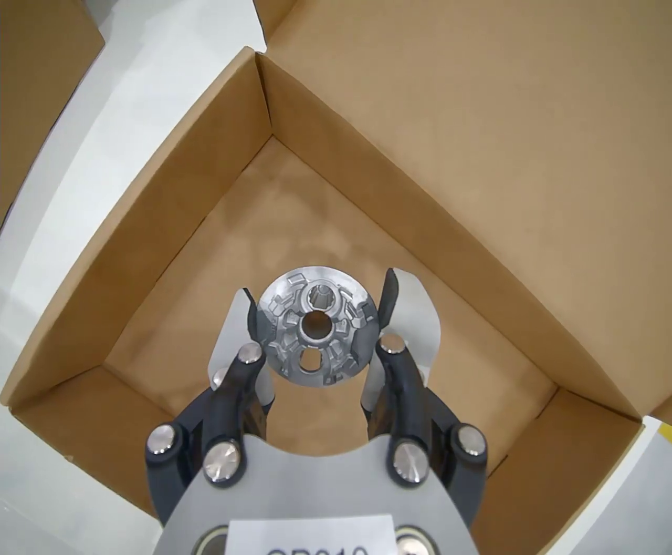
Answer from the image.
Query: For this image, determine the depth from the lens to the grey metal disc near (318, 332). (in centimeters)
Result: 11
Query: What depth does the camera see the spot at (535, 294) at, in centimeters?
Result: 13
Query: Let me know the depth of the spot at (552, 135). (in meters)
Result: 0.11
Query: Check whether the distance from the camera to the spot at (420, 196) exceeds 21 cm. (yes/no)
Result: no
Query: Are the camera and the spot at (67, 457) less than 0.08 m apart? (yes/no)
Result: no
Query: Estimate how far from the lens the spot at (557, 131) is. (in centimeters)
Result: 11
